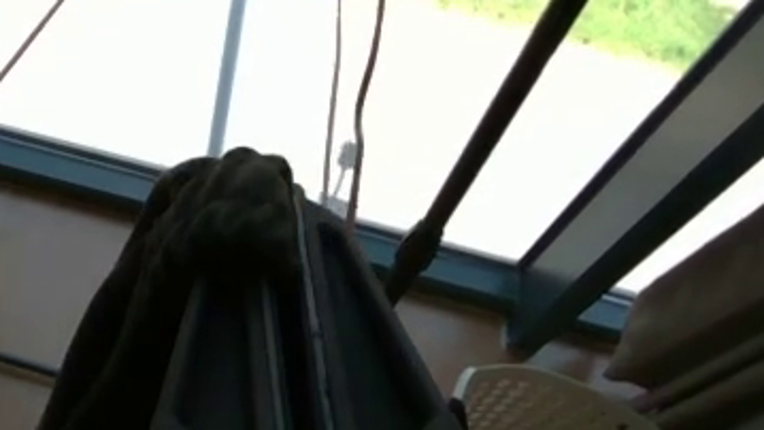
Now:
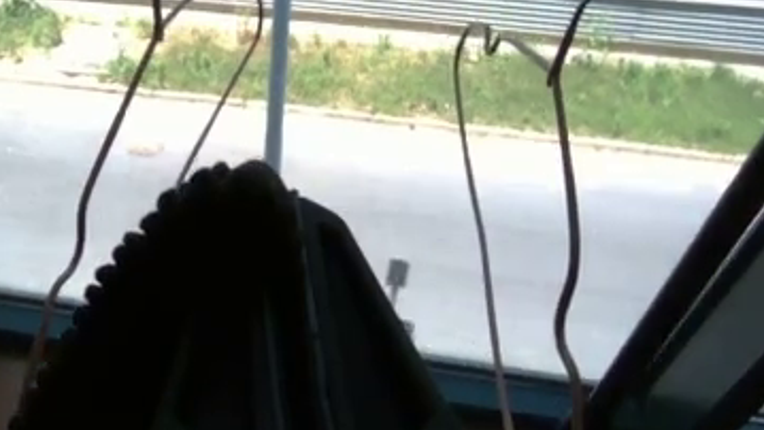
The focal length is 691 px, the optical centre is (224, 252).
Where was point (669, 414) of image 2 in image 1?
[539, 286]
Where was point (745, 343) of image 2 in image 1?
[611, 226]
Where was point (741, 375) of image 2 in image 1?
[602, 254]
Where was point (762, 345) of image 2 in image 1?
[624, 228]
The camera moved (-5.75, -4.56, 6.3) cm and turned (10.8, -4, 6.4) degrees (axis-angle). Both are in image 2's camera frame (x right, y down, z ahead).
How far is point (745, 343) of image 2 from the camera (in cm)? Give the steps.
Same point in image 1: (611, 226)
Lens distortion: too large to triangulate
Depth ~ 101.8 cm
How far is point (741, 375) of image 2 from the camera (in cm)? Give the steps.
Same point in image 1: (602, 254)
Lens distortion: too large to triangulate
Depth ~ 101.7 cm
